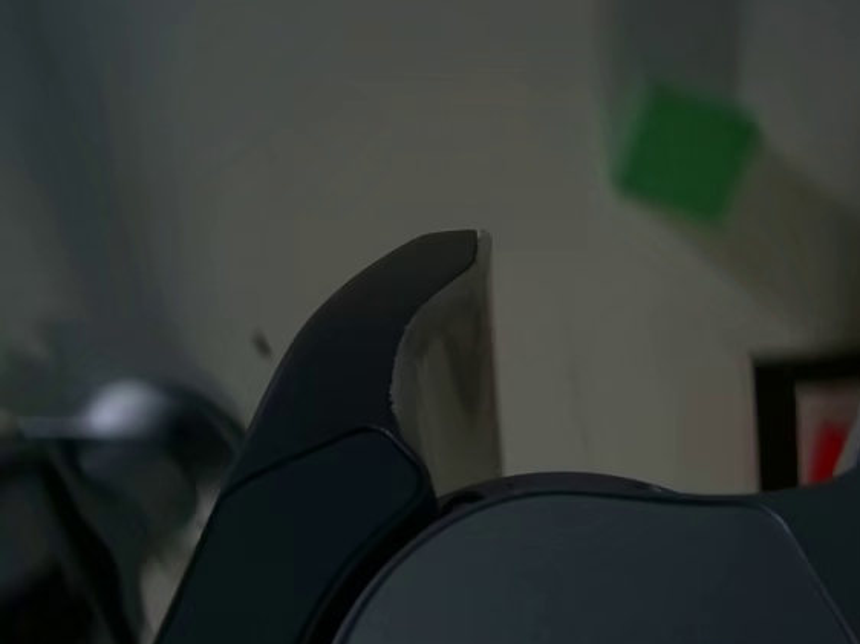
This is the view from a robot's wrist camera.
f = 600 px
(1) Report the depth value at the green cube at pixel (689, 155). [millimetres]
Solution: 242 millimetres
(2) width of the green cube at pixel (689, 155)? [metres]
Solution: 0.048 metres
